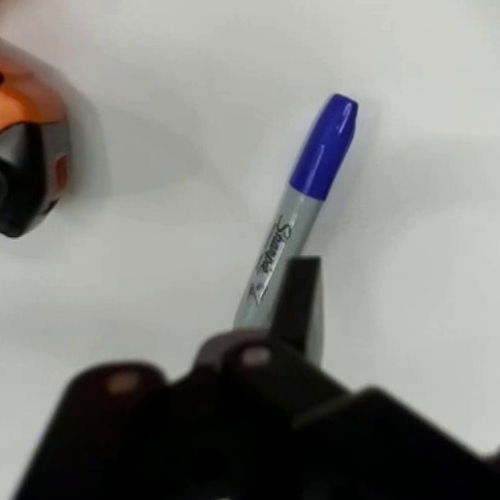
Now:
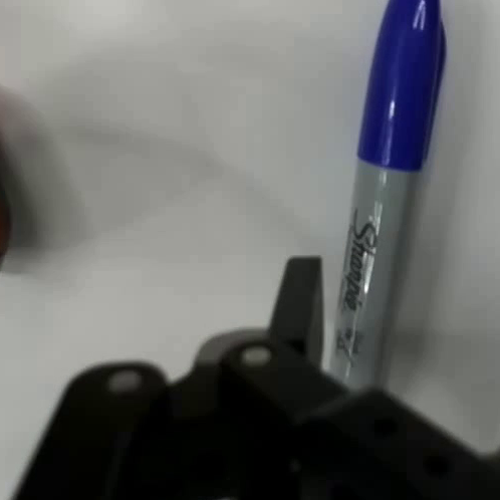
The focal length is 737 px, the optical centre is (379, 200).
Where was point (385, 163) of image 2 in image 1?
[305, 191]
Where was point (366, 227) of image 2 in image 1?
[286, 226]
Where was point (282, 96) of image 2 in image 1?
[252, 138]
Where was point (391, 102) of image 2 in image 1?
[317, 159]
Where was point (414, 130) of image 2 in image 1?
[327, 177]
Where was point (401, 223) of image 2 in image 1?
[306, 229]
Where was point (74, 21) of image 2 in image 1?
[138, 65]
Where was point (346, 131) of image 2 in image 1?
[285, 166]
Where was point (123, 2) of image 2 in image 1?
[171, 61]
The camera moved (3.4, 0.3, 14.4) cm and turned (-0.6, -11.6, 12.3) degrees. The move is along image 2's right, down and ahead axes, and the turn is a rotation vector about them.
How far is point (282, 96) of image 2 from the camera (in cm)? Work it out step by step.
In image 1: (252, 138)
Lens distortion: small
With the camera's turn undone = (252, 138) rotated by (0.6, 11.6, -12.3) degrees = (390, 144)
Parallax in x = 390 - 282 = 108 px
Pixels from centre = 390 - 379 = 11 px
Depth = (focal length · move right - pixels from centre · move ahead) / parallax = (737 · 3.4 - 11 · 14.4) / 108 = (2505.8 - 158.4) / 108 = 2347.4 / 108 = 21.7 cm
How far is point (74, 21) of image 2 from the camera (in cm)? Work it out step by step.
In image 1: (138, 65)
Lens distortion: small
With the camera's turn undone = (138, 65) rotated by (0.6, 11.6, -12.3) degrees = (271, 100)
Parallax in x = 271 - 74 = 197 px
Pixels from centre = 271 - 379 = -108 px
Depth = (focal length · move right - pixels from centre · move ahead) / parallax = (737 · 3.4 - (-108) · 14.4) / 197 = (2505.8 - (-1555.2)) / 197 = 4061 / 197 = 20.6 cm
